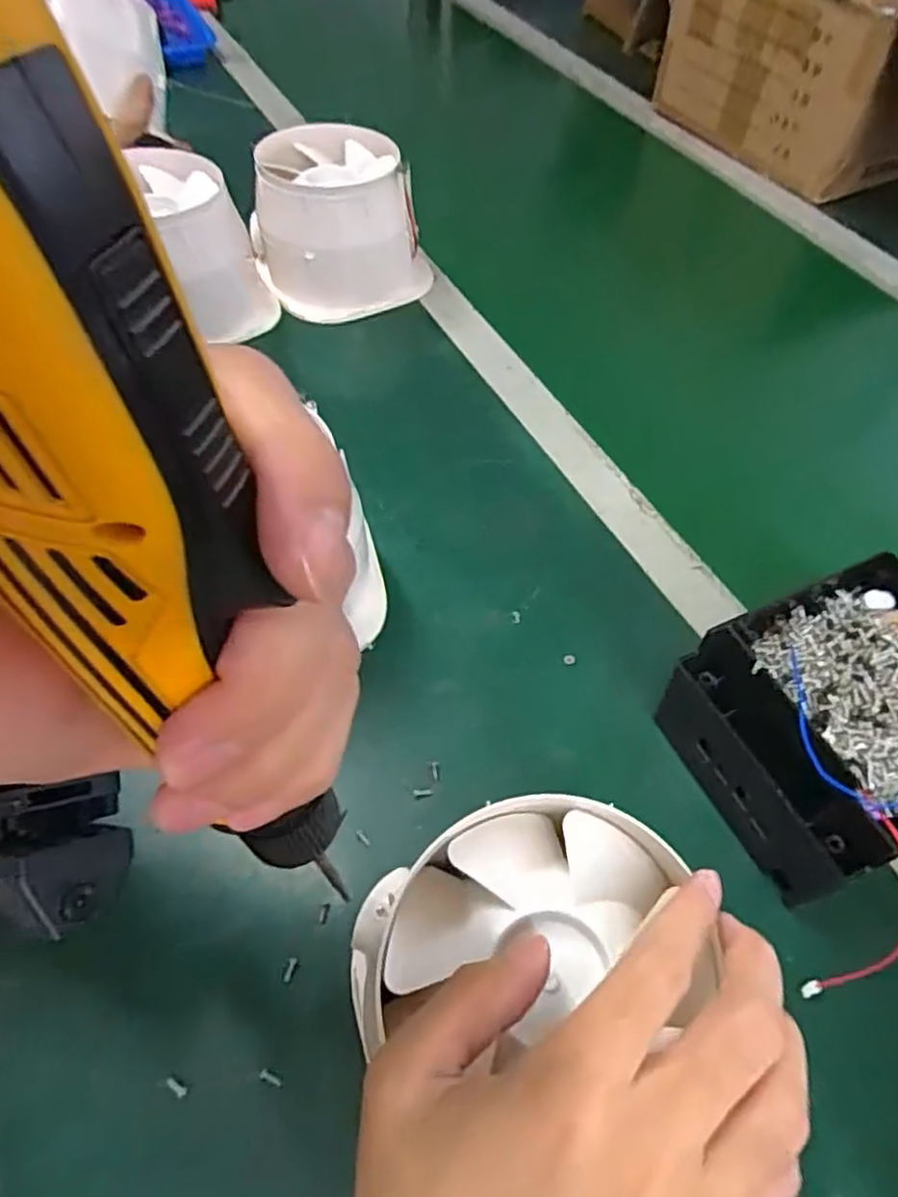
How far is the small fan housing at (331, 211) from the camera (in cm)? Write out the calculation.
Endpoints: (341, 122), (341, 324)
Physical size ≈ 17.4 cm
Size in the image = 324 - 122 = 202 px
Focal length ≈ 690 px
Distance from the camera = focal length · physical size / size in the image = 690 · 17.4 / 202 = 59.4 cm
